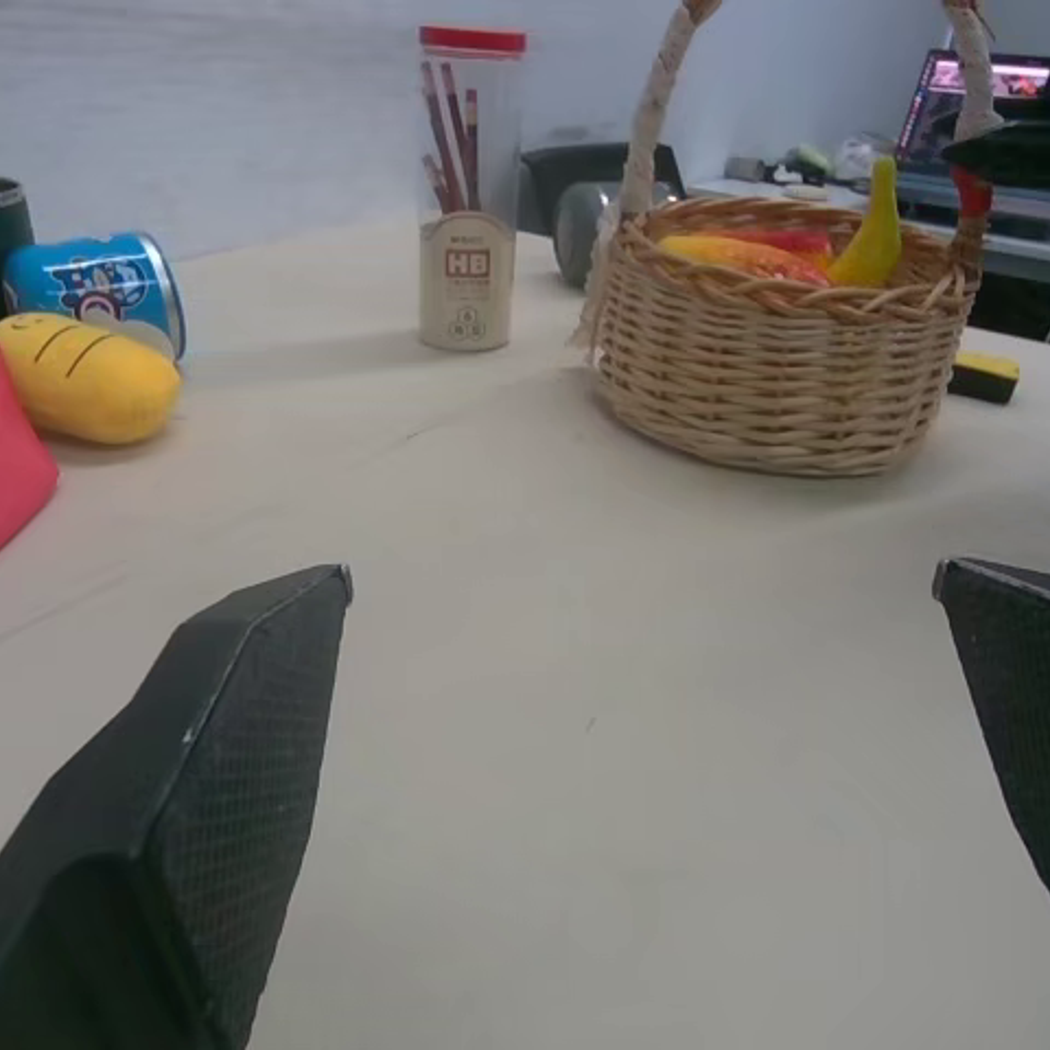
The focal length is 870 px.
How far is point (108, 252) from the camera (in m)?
0.464
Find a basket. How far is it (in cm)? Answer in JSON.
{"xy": [777, 377], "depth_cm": 40.5}
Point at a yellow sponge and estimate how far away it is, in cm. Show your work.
Location: (88, 381)
Endpoints: (62, 432), (94, 327)
Size in the image = √((94 - 62)² + (432 - 327)²) = 110 px
True size ≈ 5.4 cm
Distance = focal length · true size / size in the image = 870 · 5.4 / 110 = 42.7 cm
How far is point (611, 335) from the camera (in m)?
0.460
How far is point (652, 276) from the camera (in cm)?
41.6
